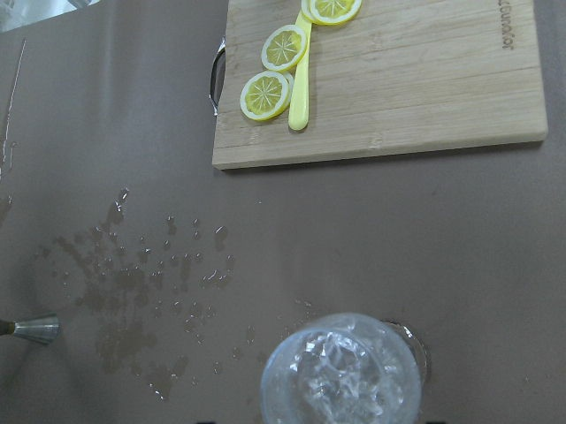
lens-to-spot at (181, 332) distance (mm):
446
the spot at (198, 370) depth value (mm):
428
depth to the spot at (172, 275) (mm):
470
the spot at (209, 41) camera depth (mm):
538
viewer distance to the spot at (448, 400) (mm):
335
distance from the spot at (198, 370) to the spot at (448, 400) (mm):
243
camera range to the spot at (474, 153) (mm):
375
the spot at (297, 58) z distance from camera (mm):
443
